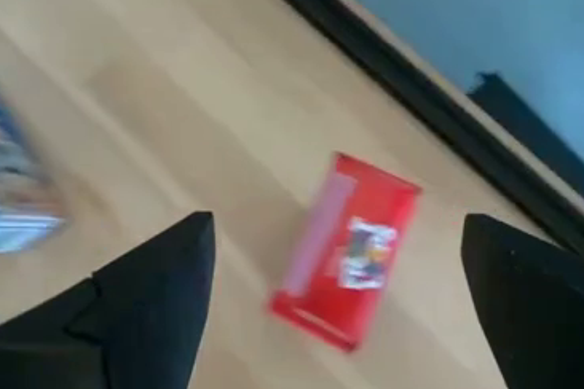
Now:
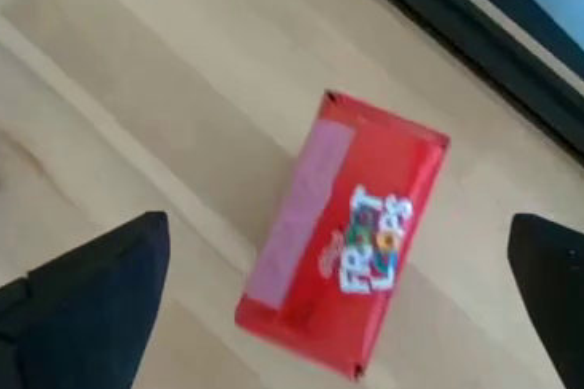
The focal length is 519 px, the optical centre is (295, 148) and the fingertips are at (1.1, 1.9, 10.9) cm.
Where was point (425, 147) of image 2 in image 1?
[405, 194]
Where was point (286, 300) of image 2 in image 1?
[303, 292]
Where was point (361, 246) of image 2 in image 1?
[357, 257]
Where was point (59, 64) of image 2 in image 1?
[127, 128]
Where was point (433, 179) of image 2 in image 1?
[410, 216]
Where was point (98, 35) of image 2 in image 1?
[158, 107]
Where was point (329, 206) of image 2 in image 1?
[336, 229]
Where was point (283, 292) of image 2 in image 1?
[301, 286]
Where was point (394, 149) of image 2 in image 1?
[384, 193]
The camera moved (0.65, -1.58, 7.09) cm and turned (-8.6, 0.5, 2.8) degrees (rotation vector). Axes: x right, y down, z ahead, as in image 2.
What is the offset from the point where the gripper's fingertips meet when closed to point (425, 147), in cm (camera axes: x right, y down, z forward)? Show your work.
Same point in image 1: (405, 194)
Lens distortion: small
Corrected for the turn = (405, 194) rotated by (8.6, -0.5, -2.8) degrees = (400, 111)
Shift in y = 111 - 147 = -36 px
Pixels from centre = 111 - 148 = -37 px
Depth = (focal length * move down - pixels from centre * move ahead) / shift = (519 * (-1.58) - (-37) * 7.09) / (-36) = (-820.02 - (-262.33)) / (-36) = -557.69 / (-36) = 15.5 cm
Right of the camera = (x - centre x) * depth / focal length = (425 - 295) * 15.5 / 519 = 3.9 cm
Down from the camera = (y - centre y) * depth / focal length = (147 - 148) * 15.5 / 519 = 0.0 cm
Offset = (right, down, depth) - fingertips = (3.9, 0.0, 15.5) - (1.1, 1.9, 10.9) = (2.8, -1.9, 4.6) cm
Between the fingers? no
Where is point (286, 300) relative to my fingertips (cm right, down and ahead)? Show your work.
Same point in image 1: (303, 292)
Lens distortion: small
Corrected for the turn = (303, 292) rotated by (8.6, -0.5, -2.8) degrees = (303, 210)
Shift in y = 210 - 300 = -90 px
Pixels from centre = 210 - 148 = 62 px
Depth = (focal length * move down - pixels from centre * move ahead) / shift = (519 * (-1.58) - 62 * 7.09) / (-90) = (-820.02 - 439.58) / (-90) = -1259.6 / (-90) = 14.0 cm
Right of the camera = (x - centre x) * depth / focal length = (286 - 295) * 14.0 / 519 = -0.2 cm
Down from the camera = (y - centre y) * depth / focal length = (300 - 148) * 14.0 / 519 = 4.1 cm
Offset = (right, down, depth) - fingertips = (-0.2, 4.1, 14.0) - (1.1, 1.9, 10.9) = (-1.3, 2.2, 3.1) cm
Between the fingers? no
